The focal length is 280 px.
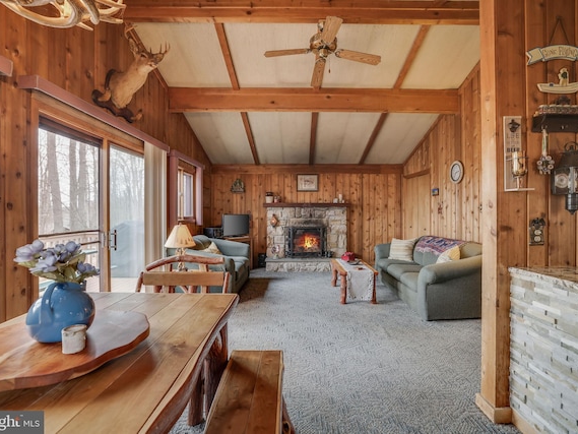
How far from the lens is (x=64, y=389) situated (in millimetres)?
784

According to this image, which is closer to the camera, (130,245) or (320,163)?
(130,245)

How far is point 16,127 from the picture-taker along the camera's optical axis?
197cm

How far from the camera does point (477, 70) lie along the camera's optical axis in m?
3.79

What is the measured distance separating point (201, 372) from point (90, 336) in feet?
3.07

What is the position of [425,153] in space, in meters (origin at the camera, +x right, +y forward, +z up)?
(2.76, 5.54, 1.27)

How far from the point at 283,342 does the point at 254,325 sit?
491mm

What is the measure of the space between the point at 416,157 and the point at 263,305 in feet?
14.8

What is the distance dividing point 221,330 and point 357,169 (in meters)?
5.64

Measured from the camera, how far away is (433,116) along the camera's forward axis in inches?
194

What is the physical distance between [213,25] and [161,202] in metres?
2.30

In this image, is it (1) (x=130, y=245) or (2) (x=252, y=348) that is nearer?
(2) (x=252, y=348)

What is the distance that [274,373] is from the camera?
1378 millimetres

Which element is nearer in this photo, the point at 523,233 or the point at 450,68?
the point at 523,233

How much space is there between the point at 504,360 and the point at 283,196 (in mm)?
5422

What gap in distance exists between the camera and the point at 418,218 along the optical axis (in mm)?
5879

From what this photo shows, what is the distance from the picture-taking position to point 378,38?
3439 mm

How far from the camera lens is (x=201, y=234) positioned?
5978 millimetres

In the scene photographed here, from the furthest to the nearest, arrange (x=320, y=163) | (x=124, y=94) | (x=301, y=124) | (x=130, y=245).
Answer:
1. (x=320, y=163)
2. (x=301, y=124)
3. (x=130, y=245)
4. (x=124, y=94)

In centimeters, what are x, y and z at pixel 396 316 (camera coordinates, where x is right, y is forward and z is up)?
(127, 323, -117)

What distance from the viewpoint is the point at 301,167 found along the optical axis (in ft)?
21.6

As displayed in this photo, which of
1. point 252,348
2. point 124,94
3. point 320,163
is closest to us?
point 252,348

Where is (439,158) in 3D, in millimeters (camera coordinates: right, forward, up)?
(2738, 4969, 1070)
